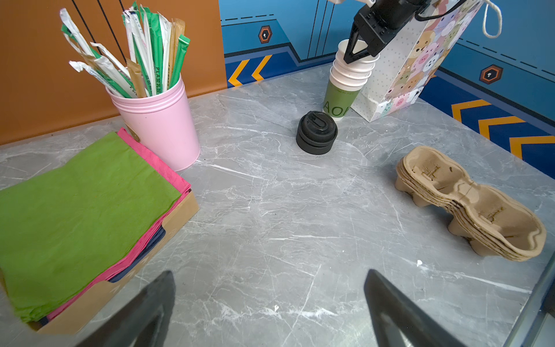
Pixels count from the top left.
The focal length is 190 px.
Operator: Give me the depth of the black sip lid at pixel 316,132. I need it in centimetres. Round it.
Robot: The black sip lid at pixel 316,132 sits about 43 centimetres away.
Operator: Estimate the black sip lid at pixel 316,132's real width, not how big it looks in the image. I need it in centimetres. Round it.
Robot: Around 9 centimetres, I'd say.
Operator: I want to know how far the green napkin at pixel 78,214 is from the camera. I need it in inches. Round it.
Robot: 11 inches from the camera.
